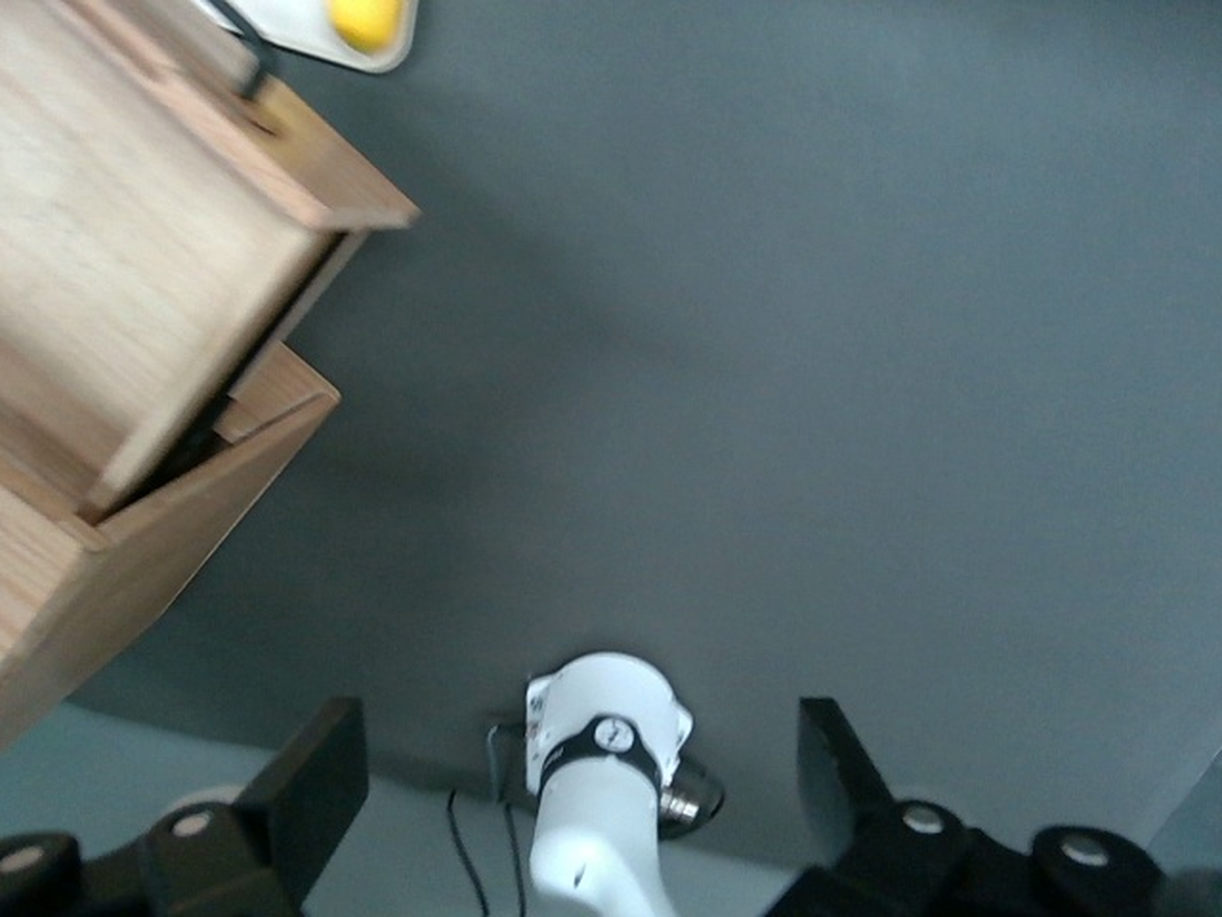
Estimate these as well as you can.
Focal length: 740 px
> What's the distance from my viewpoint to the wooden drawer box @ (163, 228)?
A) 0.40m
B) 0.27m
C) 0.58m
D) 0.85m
A)
